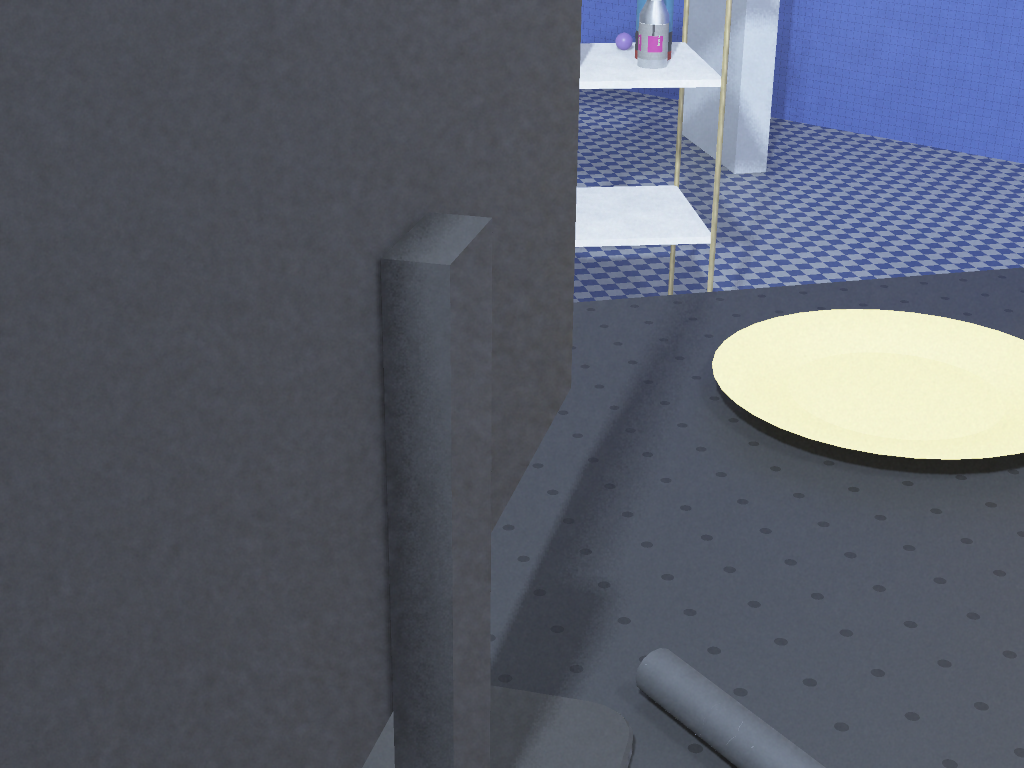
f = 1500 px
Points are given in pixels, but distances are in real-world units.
est. distance the point at [926, 407] to the point at [766, 260]: 236.7 cm.
estimated 3D distance, the point at [860, 311] to the plate near [881, 382]: 11.0 cm.
the point at [578, 204] depth estimate: 280.4 cm.
sensor-to-plate near [881, 382] distance: 110.9 cm.
the point at [974, 482] distance from lens: 97.4 cm.
the point at [793, 200] range from camera: 382.3 cm.
